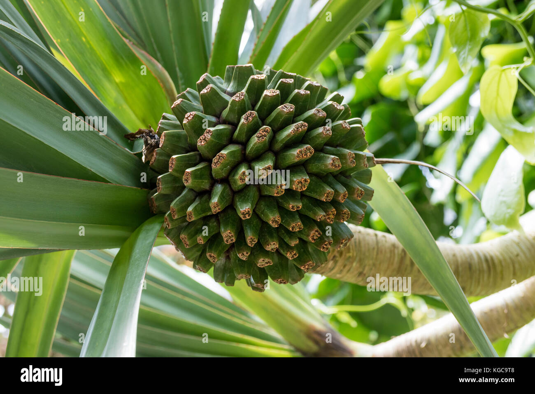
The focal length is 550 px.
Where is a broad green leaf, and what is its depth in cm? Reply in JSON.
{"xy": [426, 254], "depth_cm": 46.1}
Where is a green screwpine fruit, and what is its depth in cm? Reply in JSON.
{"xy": [245, 167], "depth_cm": 42.5}
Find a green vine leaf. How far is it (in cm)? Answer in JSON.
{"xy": [505, 191], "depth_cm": 58.2}
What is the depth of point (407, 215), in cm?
47.8
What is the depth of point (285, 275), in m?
0.455
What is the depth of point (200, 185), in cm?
43.2
